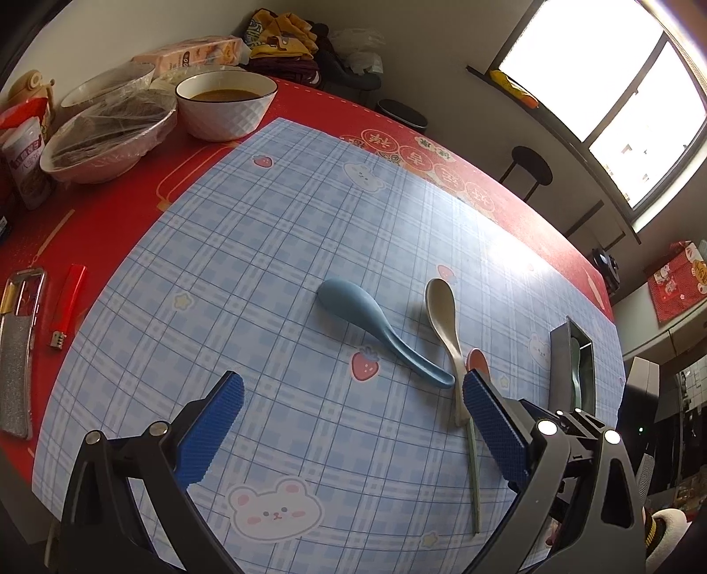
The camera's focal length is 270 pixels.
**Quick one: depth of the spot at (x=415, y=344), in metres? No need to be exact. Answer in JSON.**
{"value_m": 0.25}

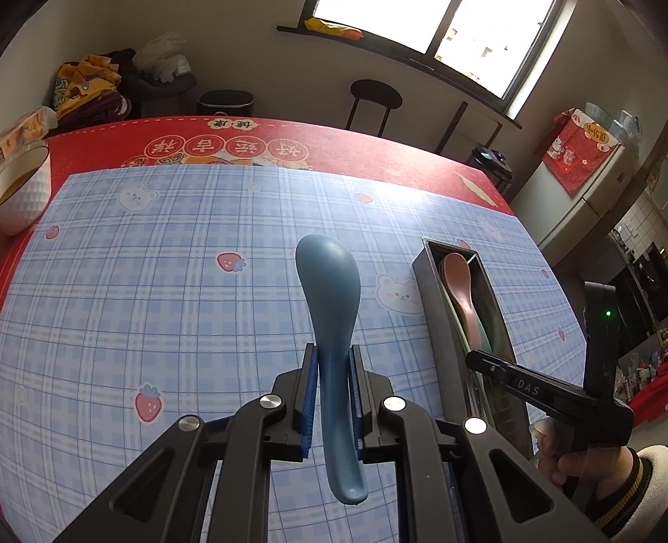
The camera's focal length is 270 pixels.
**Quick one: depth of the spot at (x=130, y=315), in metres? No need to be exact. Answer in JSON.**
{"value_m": 0.19}

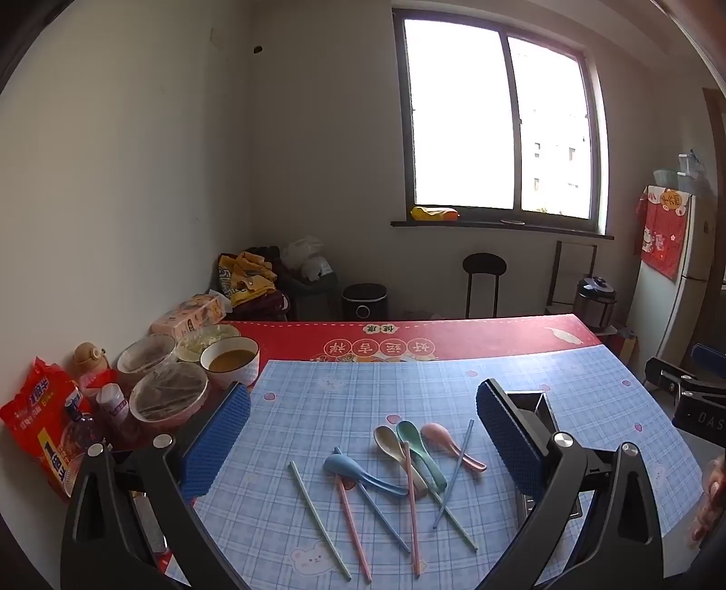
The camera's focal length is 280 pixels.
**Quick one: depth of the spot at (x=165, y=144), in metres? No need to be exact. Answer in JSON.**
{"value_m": 0.69}

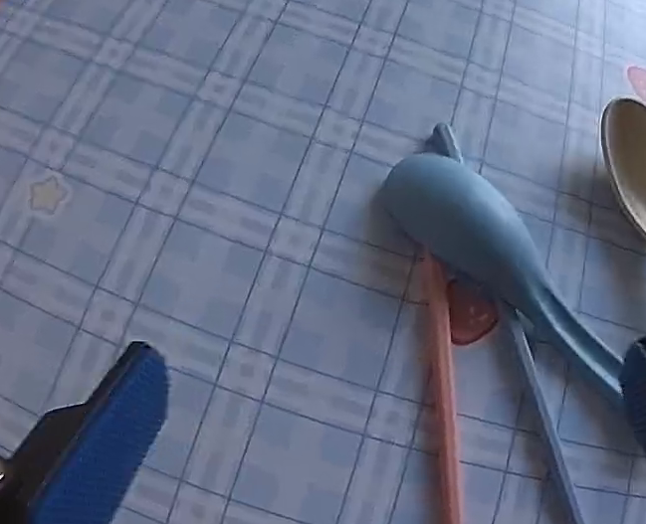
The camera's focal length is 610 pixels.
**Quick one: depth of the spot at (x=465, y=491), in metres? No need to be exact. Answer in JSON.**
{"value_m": 0.19}

